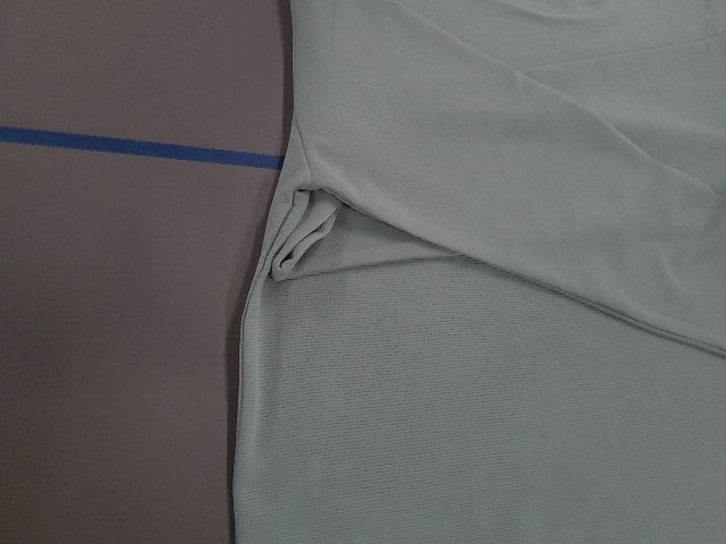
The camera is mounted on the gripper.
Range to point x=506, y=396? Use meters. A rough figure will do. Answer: 0.35
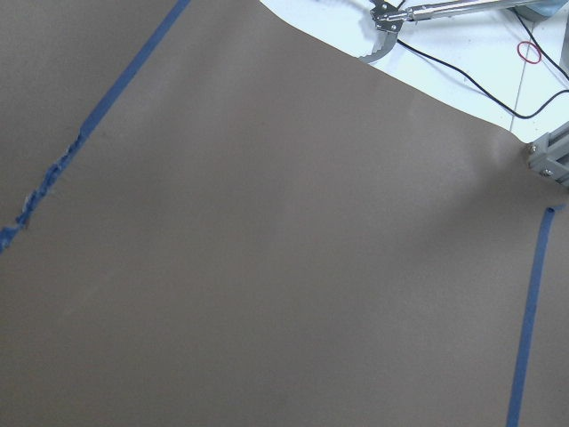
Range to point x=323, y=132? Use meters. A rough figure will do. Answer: 0.37
